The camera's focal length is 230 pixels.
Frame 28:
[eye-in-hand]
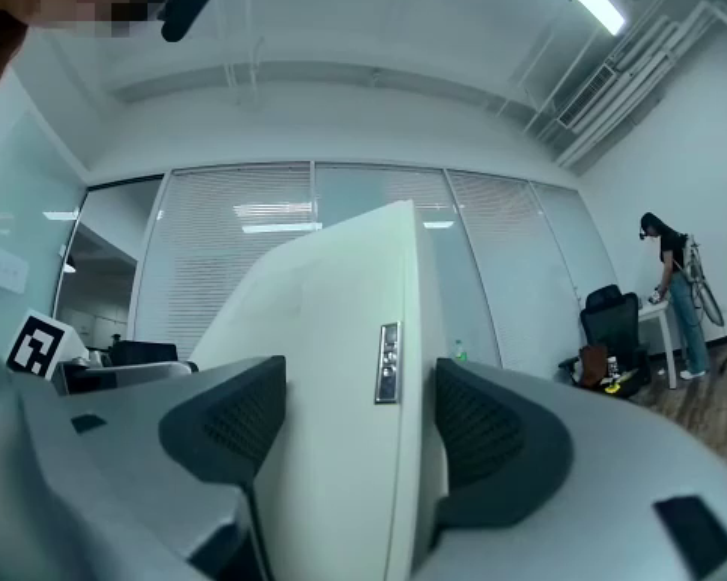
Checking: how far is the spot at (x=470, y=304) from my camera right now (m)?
Approx. 1.40 m
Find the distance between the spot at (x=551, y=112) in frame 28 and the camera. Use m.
Approx. 1.83 m
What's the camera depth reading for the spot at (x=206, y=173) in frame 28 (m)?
Approx. 1.27 m
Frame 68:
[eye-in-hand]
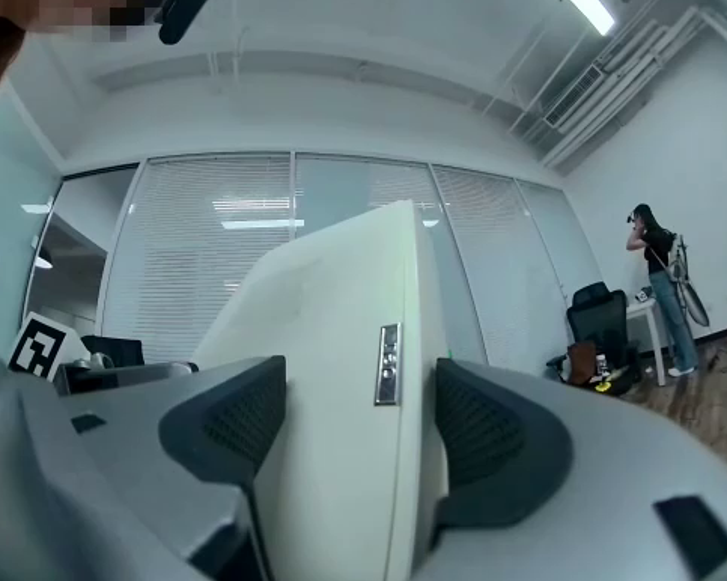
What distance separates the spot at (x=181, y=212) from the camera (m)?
Approx. 1.07 m
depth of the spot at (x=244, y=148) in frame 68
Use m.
Approx. 1.23 m
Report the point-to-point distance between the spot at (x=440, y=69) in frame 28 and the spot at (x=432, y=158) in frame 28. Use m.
Approx. 1.02 m
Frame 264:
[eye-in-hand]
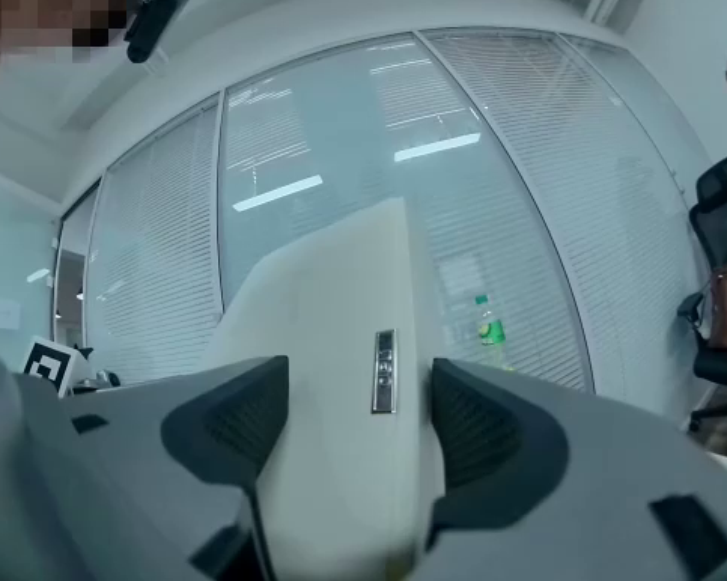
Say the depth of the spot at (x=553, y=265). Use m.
Approx. 0.58 m
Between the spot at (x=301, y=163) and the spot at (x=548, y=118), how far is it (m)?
Approx. 1.02 m
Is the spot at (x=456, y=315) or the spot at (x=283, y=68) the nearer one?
The spot at (x=456, y=315)
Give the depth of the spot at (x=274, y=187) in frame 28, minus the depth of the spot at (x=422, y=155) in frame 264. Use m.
0.69 m
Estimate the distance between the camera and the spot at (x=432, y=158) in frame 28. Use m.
Approx. 1.64 m
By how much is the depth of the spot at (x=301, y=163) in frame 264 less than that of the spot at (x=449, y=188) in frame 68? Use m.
0.90 m
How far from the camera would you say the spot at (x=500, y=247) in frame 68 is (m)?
Approx. 1.58 m
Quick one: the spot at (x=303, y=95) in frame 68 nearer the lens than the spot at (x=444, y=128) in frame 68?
Yep
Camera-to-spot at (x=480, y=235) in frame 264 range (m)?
Approx. 0.62 m
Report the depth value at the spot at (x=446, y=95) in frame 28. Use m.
Approx. 1.90 m
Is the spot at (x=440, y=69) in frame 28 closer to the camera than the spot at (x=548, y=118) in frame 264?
Nope
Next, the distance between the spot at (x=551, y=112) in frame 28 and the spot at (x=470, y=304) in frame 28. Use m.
Approx. 2.91 m
